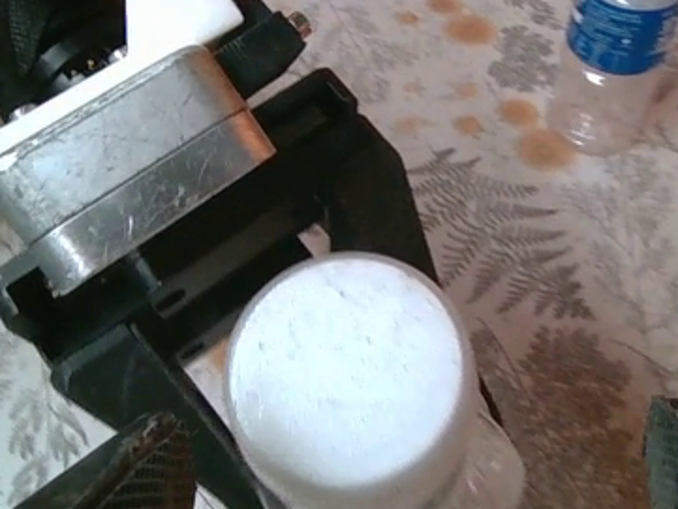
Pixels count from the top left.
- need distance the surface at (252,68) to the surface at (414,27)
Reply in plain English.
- In the real scene, the surface at (252,68) and the surface at (414,27) are separated by 0.485 m, point to point.
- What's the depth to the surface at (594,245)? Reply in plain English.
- Measured from the camera, the surface at (594,245) is 0.434 m away.
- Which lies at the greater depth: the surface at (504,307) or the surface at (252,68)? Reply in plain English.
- Ranking the surface at (504,307) and the surface at (252,68) by depth, the farther comes out as the surface at (504,307).
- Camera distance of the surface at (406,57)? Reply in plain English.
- The z-distance from the camera to the surface at (406,57) is 0.559 m.
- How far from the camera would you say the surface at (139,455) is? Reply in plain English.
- The distance between the camera and the surface at (139,455) comes out to 0.082 m.
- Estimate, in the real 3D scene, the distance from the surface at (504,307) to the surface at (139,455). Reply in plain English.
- Measured in 3D, the distance from the surface at (504,307) to the surface at (139,455) is 0.349 m.
